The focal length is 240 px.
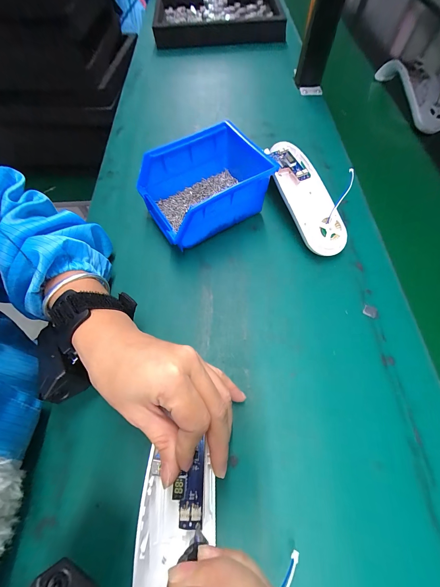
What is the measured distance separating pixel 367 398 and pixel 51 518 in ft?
0.950

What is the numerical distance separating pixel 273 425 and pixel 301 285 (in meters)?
0.151

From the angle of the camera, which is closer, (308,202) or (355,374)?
(355,374)

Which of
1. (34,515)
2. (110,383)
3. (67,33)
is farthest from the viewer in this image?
(67,33)

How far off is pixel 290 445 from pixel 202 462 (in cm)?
8.4

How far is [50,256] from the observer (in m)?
0.206

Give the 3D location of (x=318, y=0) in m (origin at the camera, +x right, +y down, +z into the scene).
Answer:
(0.152, -0.450, 0.373)

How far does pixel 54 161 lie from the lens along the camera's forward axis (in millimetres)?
619

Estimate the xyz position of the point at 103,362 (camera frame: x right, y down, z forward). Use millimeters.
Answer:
(-81, 48, 169)

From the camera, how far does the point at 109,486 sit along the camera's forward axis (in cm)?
20.9

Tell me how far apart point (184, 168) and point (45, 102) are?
0.466 metres

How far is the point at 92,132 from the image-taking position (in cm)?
56.3

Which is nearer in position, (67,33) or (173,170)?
(173,170)

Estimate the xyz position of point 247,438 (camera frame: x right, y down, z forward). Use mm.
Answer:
(25, 131, 219)

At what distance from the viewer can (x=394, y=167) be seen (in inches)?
20.23

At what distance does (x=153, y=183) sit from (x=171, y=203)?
32 mm

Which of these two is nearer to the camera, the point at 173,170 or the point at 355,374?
the point at 355,374

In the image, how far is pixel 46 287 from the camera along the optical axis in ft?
0.716

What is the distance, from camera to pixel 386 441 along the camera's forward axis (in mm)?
211

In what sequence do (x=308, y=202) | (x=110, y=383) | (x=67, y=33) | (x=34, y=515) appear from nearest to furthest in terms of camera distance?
(x=110, y=383) < (x=34, y=515) < (x=308, y=202) < (x=67, y=33)

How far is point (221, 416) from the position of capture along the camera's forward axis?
6.40 inches

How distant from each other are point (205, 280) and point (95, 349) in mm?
151

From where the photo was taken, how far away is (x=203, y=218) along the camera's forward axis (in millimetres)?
273
